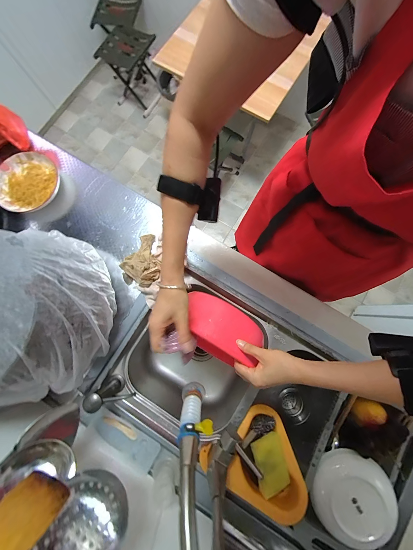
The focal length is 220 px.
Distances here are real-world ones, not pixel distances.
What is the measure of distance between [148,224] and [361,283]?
569mm

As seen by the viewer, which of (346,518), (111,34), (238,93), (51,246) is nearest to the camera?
(238,93)

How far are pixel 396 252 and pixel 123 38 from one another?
6.686 ft

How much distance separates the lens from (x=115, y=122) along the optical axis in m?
1.748

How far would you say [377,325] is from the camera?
1053 millimetres

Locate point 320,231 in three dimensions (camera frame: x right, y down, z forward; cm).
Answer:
(20.6, -8.0, 37.6)

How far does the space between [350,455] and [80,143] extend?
229.8 centimetres

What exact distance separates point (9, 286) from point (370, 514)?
2.902 ft

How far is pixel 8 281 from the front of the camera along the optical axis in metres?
0.348

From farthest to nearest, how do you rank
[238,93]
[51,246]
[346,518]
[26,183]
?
[26,183]
[346,518]
[51,246]
[238,93]

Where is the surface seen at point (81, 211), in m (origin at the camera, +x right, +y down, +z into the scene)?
(-0.374, -0.195, 0.681)

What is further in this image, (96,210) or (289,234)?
(96,210)

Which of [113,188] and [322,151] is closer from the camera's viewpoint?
[322,151]

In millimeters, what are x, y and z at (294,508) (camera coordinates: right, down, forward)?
(209, 543, 514)

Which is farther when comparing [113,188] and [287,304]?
[113,188]

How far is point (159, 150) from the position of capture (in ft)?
5.573

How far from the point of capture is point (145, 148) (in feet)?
5.650

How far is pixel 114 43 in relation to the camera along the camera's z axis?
141.9 cm

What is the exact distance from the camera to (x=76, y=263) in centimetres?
48.7

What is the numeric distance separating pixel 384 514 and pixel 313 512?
0.168 m

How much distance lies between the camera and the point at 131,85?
178.2cm

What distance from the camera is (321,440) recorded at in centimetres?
54.4

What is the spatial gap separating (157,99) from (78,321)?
2012 millimetres
